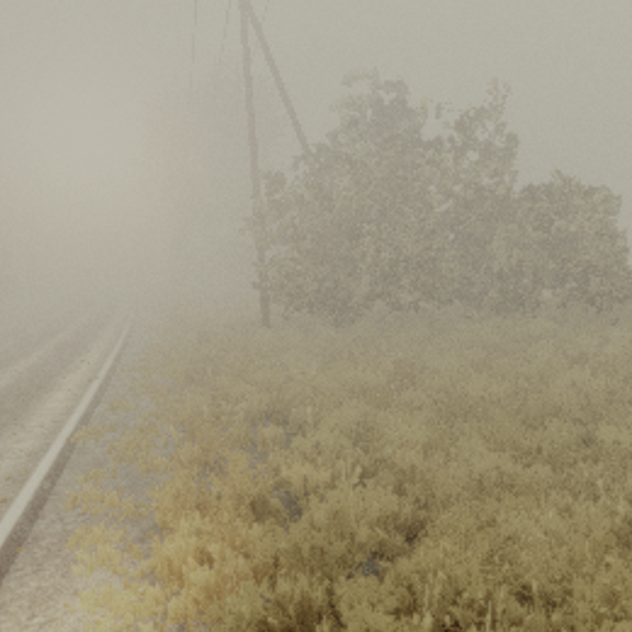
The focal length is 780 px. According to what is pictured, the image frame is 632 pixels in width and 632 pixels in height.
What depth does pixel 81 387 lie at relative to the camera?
17.3m

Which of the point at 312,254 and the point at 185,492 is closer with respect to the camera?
the point at 185,492

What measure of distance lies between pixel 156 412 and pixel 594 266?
10.1 meters

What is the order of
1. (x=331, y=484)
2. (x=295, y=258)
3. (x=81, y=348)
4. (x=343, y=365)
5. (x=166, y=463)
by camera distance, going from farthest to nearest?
(x=81, y=348), (x=295, y=258), (x=343, y=365), (x=166, y=463), (x=331, y=484)

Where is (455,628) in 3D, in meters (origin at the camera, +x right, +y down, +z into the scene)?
(0.93, 2.12, 5.36)

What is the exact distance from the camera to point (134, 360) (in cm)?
2213

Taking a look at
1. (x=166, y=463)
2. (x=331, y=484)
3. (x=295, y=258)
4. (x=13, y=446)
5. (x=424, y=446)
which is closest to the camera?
(x=331, y=484)

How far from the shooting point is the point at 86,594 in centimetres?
662

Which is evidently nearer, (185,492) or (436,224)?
(185,492)

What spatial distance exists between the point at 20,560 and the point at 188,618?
2.73 meters

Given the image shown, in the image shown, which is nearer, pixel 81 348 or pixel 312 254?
pixel 312 254

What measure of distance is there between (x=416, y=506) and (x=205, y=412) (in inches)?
209

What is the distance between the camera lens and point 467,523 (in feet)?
20.9

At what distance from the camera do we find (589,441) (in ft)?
30.6

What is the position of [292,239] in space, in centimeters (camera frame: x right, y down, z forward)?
(-76, -232, 2362)

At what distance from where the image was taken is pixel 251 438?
36.7 feet

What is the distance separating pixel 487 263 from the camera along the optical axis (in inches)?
810

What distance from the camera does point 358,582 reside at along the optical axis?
5.64 meters

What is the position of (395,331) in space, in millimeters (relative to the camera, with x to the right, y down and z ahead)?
(1907, 396, 19344)

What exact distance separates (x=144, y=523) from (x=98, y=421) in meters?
5.99

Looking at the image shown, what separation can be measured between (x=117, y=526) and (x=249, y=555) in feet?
7.25

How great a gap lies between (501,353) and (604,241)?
4349 mm
